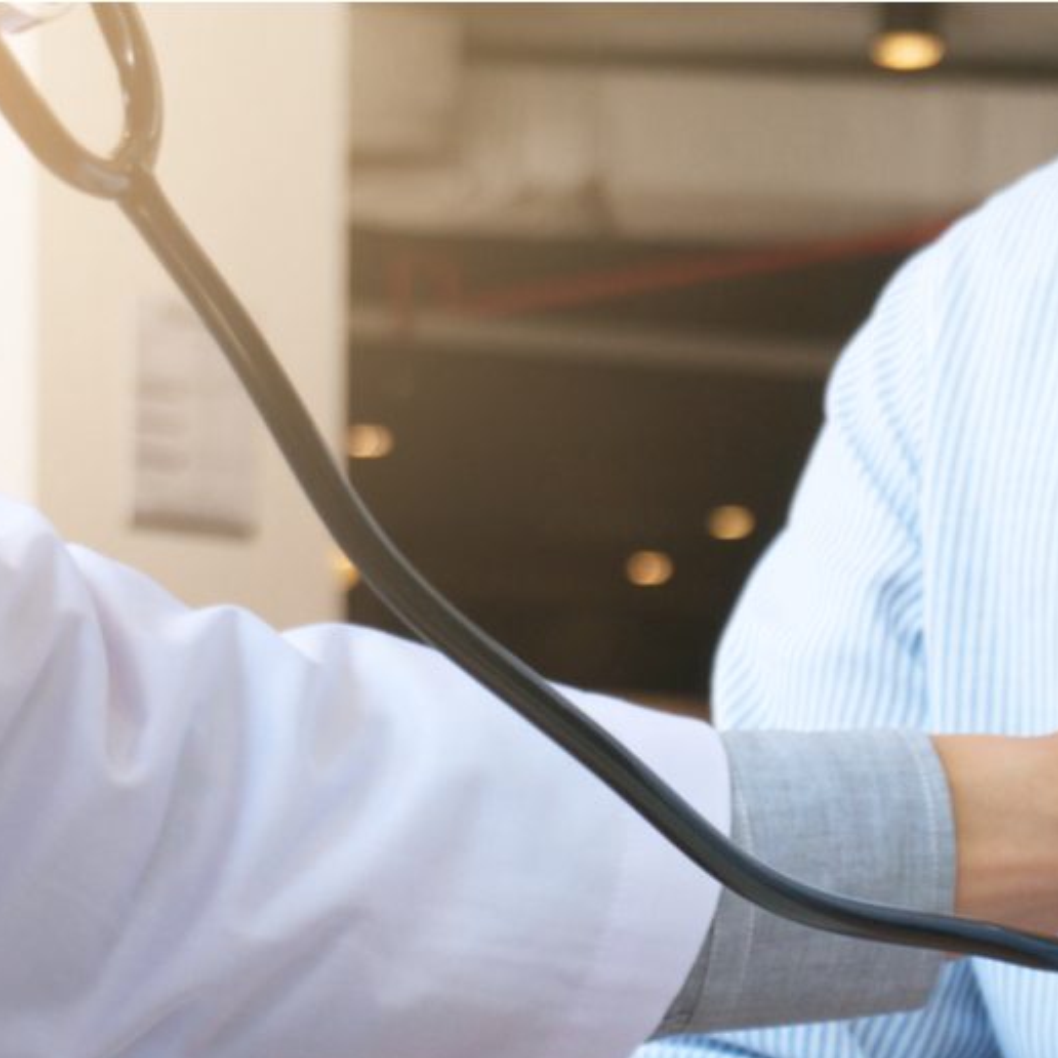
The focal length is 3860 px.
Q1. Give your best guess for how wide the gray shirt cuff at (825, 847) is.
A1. Approx. 3.3 inches

